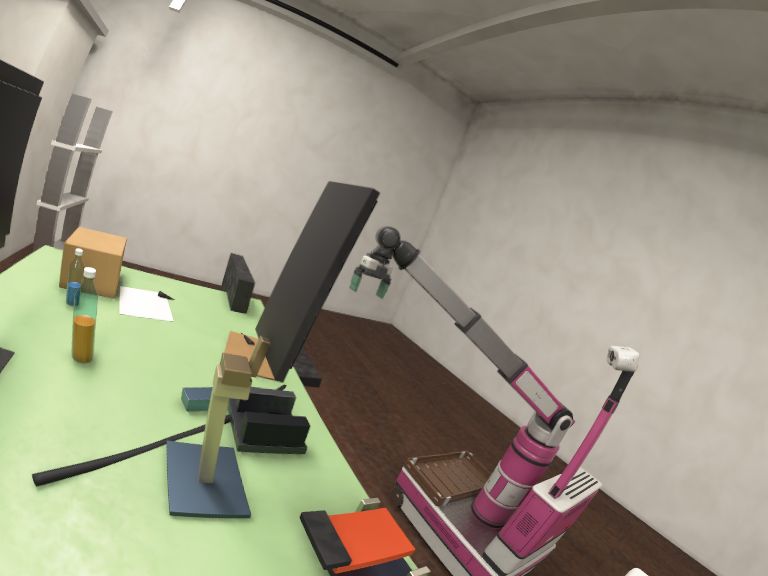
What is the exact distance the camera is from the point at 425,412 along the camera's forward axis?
10.146 feet

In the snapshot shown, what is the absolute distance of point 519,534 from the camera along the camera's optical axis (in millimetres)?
1125

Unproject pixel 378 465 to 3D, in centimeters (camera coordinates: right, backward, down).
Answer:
(-3.6, -208.5, 114.9)

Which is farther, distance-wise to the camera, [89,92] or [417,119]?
[417,119]

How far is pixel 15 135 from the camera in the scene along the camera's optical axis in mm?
398

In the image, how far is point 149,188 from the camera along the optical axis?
11.267 feet

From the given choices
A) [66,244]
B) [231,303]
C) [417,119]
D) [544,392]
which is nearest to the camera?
[66,244]

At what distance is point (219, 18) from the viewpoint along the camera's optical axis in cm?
306.9

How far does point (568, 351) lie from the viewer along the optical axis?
3.230m

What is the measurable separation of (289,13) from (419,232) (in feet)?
12.397

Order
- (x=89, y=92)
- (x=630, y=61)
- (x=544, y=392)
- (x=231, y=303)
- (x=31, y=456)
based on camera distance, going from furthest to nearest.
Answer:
(x=89, y=92) > (x=630, y=61) > (x=231, y=303) > (x=544, y=392) > (x=31, y=456)

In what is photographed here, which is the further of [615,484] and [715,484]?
[615,484]

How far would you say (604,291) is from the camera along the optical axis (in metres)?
3.035

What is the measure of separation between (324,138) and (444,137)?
1.963 meters

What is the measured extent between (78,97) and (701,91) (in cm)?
516.1

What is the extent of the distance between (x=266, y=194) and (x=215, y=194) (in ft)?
2.152

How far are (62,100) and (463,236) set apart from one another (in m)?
5.413

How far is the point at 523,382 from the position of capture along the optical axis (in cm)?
128.0

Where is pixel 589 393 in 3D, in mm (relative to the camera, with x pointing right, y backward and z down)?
(1997, -2919, 1025)

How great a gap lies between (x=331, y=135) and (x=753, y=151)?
4895mm

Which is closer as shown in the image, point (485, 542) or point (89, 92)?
point (485, 542)

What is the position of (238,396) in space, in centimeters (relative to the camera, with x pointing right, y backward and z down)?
(-24.4, -53.7, 18.2)

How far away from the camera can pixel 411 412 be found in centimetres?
299.8
